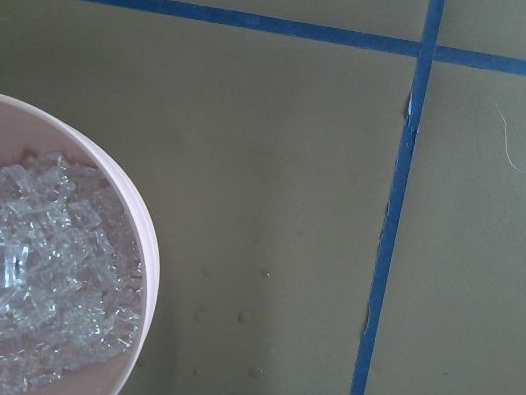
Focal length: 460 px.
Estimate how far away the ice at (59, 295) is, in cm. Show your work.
Real size ≈ 14.8 cm
Edges: (59, 153), (59, 380)
Size in the image = 380 − 153 = 227 px
Distance from the camera = focal length × real size / size in the image = 460 × 14.8 / 227 = 30.0 cm
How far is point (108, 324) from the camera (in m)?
0.298
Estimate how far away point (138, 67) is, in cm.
32.4
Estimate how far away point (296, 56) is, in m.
0.319
